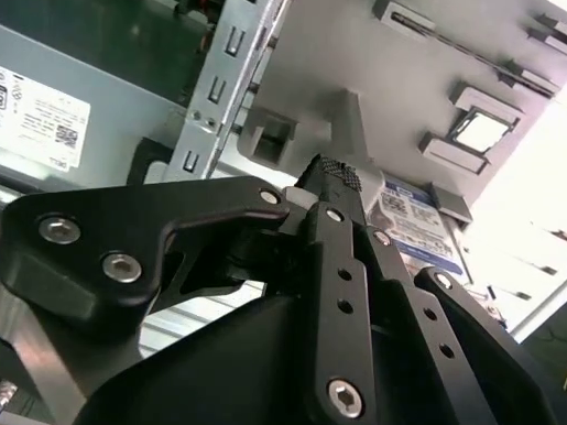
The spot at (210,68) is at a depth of 181 mm.
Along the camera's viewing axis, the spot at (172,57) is 244 mm out.
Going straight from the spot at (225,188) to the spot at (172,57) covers 162 mm.
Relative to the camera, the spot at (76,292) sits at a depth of 69 mm.
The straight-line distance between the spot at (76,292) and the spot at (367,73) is 310 mm.
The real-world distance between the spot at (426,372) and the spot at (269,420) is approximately 32 mm.
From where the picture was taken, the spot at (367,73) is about 337 mm away.
